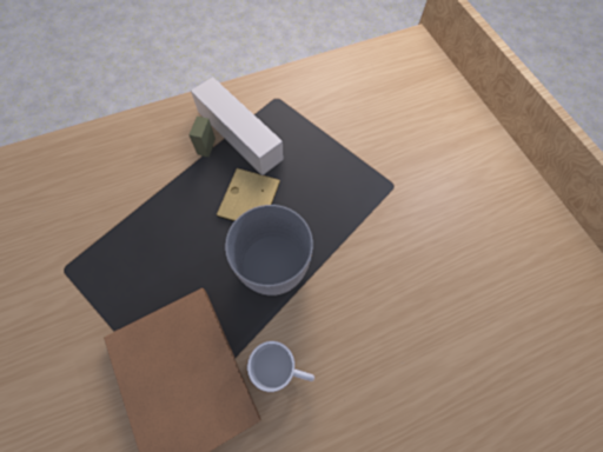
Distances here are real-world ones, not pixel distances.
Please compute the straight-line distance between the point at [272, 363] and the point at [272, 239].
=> 225 mm
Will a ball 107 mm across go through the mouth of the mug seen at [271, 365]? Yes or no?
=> no
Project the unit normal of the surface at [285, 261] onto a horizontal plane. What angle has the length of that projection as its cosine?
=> 90°
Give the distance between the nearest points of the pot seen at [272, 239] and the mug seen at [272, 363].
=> 77 mm
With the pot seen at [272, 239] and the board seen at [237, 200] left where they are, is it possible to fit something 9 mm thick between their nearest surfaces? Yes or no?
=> yes
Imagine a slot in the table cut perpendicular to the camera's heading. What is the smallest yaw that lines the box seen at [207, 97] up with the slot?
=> 47°
